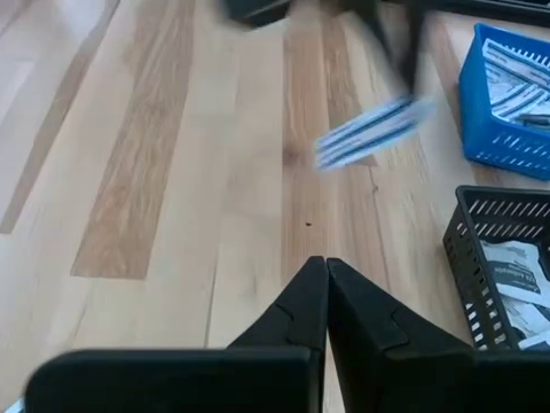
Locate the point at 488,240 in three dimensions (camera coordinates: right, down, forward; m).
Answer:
(0.166, 0.026, 0.281)

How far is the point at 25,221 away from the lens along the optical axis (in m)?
0.248

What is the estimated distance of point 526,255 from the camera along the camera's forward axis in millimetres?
270

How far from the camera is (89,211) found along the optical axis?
0.258 metres

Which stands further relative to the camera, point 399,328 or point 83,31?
point 83,31

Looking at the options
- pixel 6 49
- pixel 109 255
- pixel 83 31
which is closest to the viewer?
pixel 109 255

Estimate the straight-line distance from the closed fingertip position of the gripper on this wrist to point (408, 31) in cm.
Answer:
16.1

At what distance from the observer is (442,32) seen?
0.459m

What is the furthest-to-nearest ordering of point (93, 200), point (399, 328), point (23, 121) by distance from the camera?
point (23, 121)
point (93, 200)
point (399, 328)

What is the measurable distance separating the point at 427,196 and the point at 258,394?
300 millimetres

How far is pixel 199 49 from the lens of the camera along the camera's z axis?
0.373 metres

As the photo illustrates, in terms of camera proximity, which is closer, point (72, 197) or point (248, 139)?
point (72, 197)

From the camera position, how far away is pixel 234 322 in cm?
22.8

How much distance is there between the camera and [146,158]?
290 mm

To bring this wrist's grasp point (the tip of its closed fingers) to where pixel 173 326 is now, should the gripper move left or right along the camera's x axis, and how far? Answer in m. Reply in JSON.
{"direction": "left", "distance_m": 0.075}

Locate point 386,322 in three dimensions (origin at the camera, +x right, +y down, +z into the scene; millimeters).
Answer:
(20, 21, 66)

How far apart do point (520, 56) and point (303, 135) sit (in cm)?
25.2

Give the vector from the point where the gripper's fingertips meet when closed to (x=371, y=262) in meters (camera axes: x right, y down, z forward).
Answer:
(0.055, 0.021, 0.155)

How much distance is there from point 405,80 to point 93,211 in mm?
218

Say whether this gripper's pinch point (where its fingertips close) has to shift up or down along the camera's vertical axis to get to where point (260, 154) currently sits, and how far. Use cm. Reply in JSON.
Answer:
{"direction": "up", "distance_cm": 6.2}

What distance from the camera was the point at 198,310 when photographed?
229 millimetres

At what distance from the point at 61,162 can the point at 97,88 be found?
8.3 cm

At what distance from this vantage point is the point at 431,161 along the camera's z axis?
1.080 ft

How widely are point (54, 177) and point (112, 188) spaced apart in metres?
0.042

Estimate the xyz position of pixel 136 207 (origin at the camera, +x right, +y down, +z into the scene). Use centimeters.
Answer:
(-9.7, 0.0, 26.5)

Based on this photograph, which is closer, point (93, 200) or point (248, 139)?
point (93, 200)
